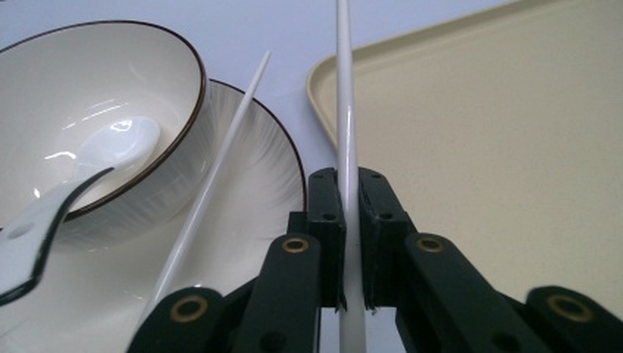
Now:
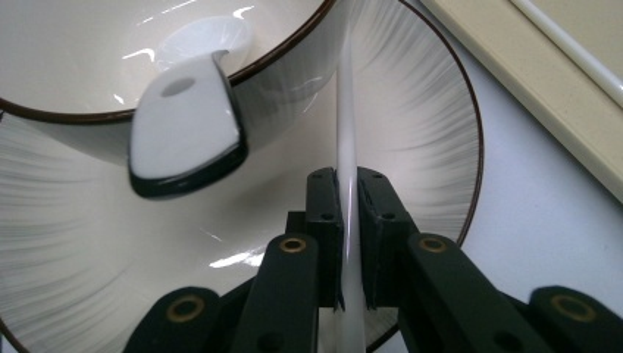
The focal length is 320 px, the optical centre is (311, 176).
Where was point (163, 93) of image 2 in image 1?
[9, 236]
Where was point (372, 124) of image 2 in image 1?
[241, 213]
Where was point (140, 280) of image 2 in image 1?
[28, 335]
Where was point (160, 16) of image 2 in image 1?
[82, 122]
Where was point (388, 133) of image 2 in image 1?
[251, 221]
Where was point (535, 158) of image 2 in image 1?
hidden
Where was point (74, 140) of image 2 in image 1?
out of view
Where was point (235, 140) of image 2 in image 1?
[29, 277]
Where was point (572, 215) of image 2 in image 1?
hidden
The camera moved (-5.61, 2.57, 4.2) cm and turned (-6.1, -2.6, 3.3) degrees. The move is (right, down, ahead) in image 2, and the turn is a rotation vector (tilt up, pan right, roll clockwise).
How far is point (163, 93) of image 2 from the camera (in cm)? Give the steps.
Same point in image 1: (9, 236)
Lens distortion: small
With the camera's turn undone = (9, 236) rotated by (6.1, 2.6, -3.3) degrees = (43, 215)
Disparity in y = 215 - 93 = 122 px
Pixels from centre = 215 - 176 = 39 px
Depth = (focal length * move down - pixels from centre * move ahead) / disparity = (320 * 2.57 - 39 * 4.2) / 122 = (822.4 - 163.8) / 122 = 658.6 / 122 = 5.4 cm
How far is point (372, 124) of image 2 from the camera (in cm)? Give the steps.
Same point in image 1: (241, 213)
Lens distortion: small
With the camera's turn undone = (241, 213) rotated by (6.1, 2.6, -3.3) degrees = (258, 182)
Disparity in x = 258 - 372 = -114 px
Pixels from centre = 258 - 311 = -53 px
Depth = (focal length * move right - pixels from centre * move ahead) / disparity = (320 * (-5.61) - (-53) * 4.2) / (-114) = (-1795.2 - (-222.6)) / (-114) = -1572.6 / (-114) = 13.8 cm
